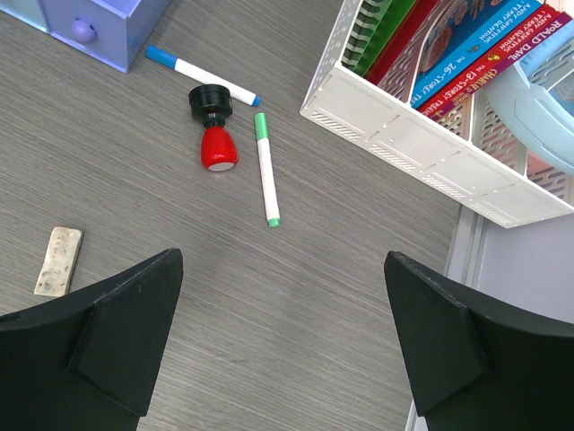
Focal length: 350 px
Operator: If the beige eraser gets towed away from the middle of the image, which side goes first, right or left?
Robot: Left
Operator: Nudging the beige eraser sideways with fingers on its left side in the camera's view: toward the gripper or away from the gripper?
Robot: Toward the gripper
